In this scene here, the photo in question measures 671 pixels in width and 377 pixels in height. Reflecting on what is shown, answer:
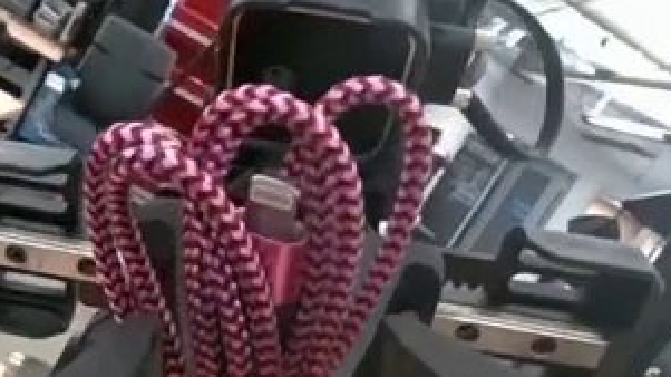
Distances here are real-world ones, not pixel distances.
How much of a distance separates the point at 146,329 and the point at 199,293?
0.42 inches

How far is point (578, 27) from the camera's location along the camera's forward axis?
4359mm

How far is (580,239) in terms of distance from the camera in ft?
0.637

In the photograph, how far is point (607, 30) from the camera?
442.9 centimetres

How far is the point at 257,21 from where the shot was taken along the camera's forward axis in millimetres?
171

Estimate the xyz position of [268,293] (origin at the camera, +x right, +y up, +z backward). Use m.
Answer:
(-0.010, -0.015, -0.106)

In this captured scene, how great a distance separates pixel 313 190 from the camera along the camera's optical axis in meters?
0.111

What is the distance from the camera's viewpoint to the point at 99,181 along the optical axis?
10.3 centimetres

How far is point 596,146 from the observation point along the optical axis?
4.545 m

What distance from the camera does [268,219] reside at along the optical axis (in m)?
0.113

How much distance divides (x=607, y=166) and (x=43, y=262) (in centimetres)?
467.5

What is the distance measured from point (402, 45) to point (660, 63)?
185.90 inches

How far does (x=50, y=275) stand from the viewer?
19.3 centimetres

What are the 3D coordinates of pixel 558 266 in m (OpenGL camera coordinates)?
(0.054, -0.020, -0.191)

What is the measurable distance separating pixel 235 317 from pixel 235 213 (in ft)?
0.050

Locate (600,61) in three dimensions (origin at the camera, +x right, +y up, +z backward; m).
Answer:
(1.457, 0.707, -4.422)

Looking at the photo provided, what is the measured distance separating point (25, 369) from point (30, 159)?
0.589 metres

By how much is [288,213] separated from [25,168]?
92mm
